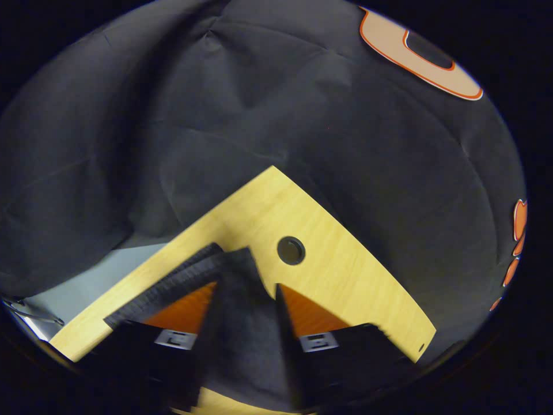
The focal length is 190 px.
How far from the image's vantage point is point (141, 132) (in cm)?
35.7

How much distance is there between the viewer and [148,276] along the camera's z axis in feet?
0.649

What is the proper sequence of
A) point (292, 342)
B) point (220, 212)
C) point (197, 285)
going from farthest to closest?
point (220, 212)
point (197, 285)
point (292, 342)

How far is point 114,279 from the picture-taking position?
67.2cm

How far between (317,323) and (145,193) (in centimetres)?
70.1

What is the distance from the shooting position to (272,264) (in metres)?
0.292

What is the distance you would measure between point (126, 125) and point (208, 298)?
482 millimetres

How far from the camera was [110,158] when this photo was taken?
1.064 ft

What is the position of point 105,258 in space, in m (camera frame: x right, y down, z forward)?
(-0.985, 0.342, 0.686)

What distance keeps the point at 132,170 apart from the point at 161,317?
1.855ft

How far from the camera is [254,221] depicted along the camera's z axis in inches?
12.71

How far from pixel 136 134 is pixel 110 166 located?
128 mm

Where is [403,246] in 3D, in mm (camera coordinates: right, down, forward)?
(284, 93, 327)

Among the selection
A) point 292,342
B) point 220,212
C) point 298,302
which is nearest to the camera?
point 292,342

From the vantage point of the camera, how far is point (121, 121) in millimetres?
277

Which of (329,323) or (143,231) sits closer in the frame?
(329,323)

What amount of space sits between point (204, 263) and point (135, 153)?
0.434 metres

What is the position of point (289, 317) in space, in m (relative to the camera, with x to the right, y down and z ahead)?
(0.010, 0.071, 0.088)

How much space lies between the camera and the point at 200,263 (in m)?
0.233

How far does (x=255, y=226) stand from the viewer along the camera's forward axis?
0.319 metres

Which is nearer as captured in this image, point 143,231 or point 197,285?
point 197,285

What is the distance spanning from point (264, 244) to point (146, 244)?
89.1 cm

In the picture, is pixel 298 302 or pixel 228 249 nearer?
pixel 298 302
